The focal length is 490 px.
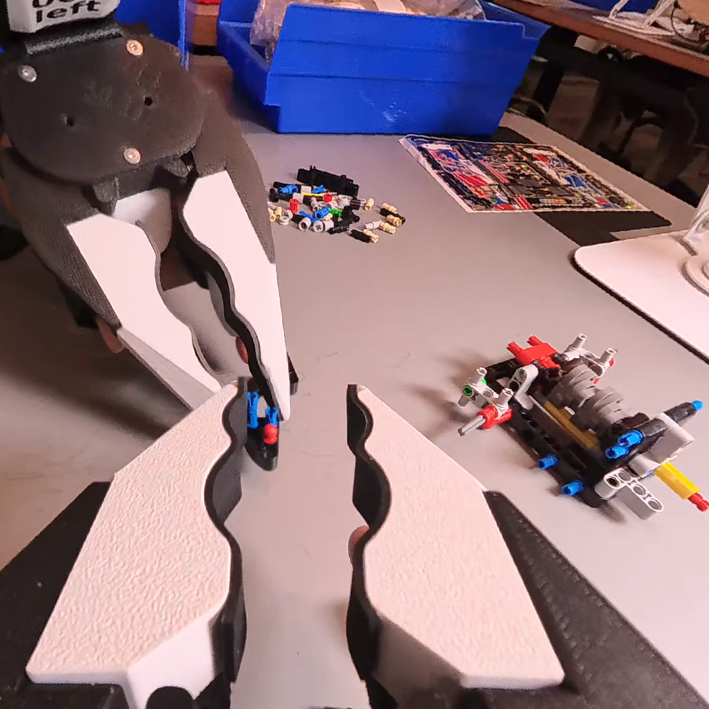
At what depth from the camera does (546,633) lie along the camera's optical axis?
6.5cm

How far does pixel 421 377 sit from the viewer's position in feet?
0.910

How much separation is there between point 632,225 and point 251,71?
393 millimetres

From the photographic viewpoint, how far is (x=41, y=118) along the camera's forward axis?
0.178 metres

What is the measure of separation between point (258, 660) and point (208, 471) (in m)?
0.096

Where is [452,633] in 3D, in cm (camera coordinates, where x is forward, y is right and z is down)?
(6.4, 1.3, 3.9)

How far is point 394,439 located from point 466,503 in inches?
0.93

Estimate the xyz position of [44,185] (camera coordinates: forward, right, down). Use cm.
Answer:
(17.7, -11.3, -5.9)

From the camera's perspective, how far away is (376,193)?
46.3 cm

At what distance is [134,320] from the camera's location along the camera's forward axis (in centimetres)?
17.9

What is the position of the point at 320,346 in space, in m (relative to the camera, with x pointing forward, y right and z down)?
(0.282, -0.021, -0.001)

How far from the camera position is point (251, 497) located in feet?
0.640

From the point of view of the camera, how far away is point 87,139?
0.183 m

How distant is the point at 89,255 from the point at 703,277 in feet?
1.414

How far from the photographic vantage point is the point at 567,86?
3.378m

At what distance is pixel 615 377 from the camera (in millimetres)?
311
